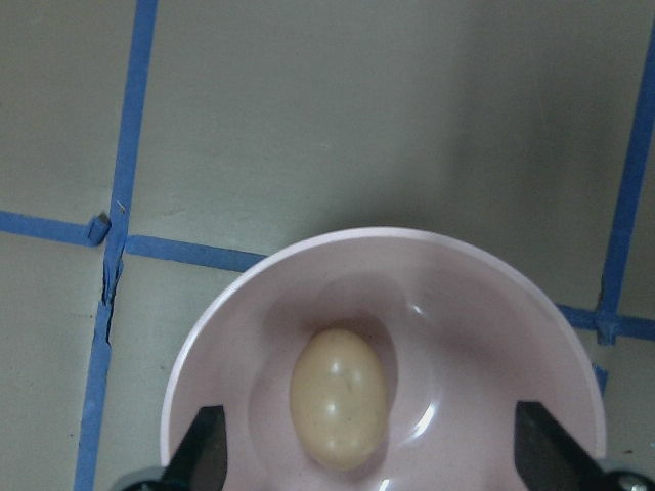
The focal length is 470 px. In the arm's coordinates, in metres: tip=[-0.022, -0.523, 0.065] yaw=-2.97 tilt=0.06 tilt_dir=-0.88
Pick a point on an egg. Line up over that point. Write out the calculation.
Egg: at (338, 391)
Going straight down, the gripper lands at: (363, 386)
Offset right in the image: about -0.010 m
Offset up in the image: about -0.001 m
Image right, in the arm's axes = (cos(yaw), sin(yaw)) = (cos(-2.97), sin(-2.97)) = (-0.985, -0.171)
Image up, in the arm's axes = (-sin(yaw), cos(yaw)) = (0.171, -0.985)
Move = offset right * image right + offset up * image up = -0.010 * (-0.985, -0.171) + (-0.001) * (0.171, -0.985) = (0.010, 0.003) m
New position = tip + move = (-0.022, -0.523) + (0.010, 0.003) = (-0.012, -0.520) m
Distance to move = sqrt(0.010^2 + 0.003^2) = 0.010 m
Lined up already (within 0.02 m)? 0.010 < 0.02, so yes
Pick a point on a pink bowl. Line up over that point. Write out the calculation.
Pink bowl: at (469, 340)
Going straight down, the gripper lands at: (363, 386)
Offset right in the image: about 0.046 m
Offset up in the image: about 0.015 m
Image right, in the arm's axes = (cos(yaw), sin(yaw)) = (cos(-2.97), sin(-2.97)) = (-0.985, -0.171)
Image up, in the arm's axes = (-sin(yaw), cos(yaw)) = (0.171, -0.985)
Move = offset right * image right + offset up * image up = 0.046 * (-0.985, -0.171) + 0.015 * (0.171, -0.985) = (-0.043, -0.023) m
New position = tip + move = (-0.022, -0.523) + (-0.043, -0.023) = (-0.065, -0.546) m
Distance to move = sqrt((-0.043)^2 + (-0.023)^2) = 0.049 m
Lined up already (within 0.02 m)? 0.049 >= 0.02, so no
